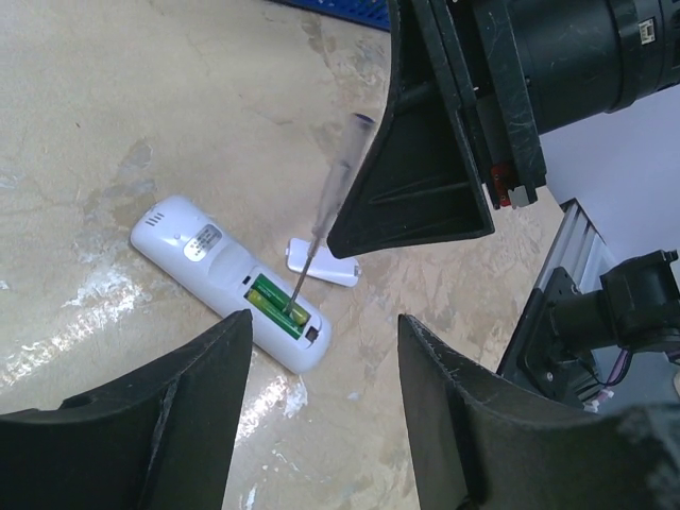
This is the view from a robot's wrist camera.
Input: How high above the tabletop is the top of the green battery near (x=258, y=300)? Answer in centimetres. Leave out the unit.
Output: 2.1
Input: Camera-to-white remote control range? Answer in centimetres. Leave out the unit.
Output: 24.1
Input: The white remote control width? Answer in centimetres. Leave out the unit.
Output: 4.1
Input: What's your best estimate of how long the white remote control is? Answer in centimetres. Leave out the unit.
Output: 14.0
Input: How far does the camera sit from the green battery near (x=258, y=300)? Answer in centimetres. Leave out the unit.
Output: 26.0
